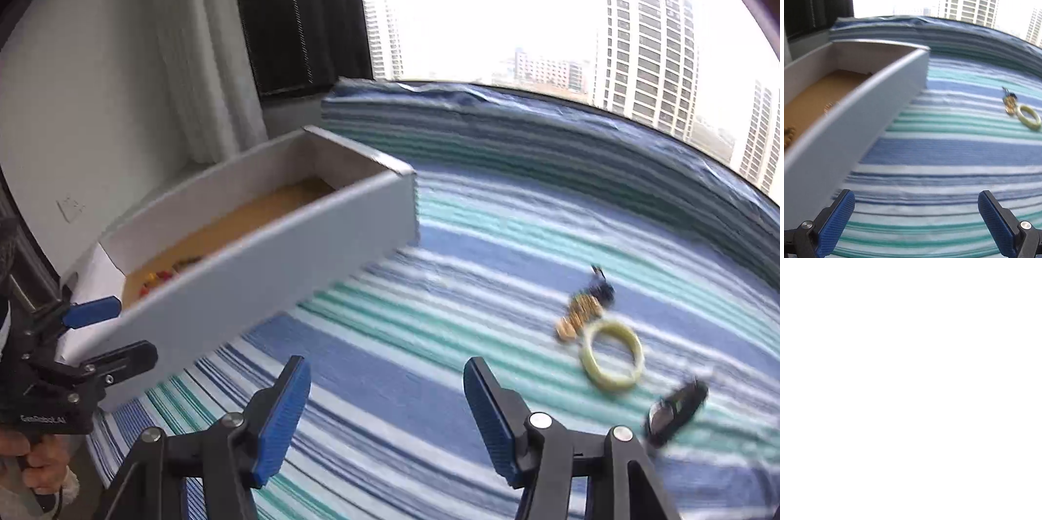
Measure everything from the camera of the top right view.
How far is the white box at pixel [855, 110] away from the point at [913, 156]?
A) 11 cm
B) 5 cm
A
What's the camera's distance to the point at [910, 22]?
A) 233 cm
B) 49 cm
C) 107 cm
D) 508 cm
B
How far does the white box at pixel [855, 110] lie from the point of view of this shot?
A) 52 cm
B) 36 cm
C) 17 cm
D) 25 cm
C
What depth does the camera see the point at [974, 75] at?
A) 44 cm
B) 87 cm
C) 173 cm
A
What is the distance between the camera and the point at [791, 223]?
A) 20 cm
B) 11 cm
B
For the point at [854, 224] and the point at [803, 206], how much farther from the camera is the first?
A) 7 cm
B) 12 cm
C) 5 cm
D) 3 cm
D
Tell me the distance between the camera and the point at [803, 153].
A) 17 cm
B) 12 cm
B
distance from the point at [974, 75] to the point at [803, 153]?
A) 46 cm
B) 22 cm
A
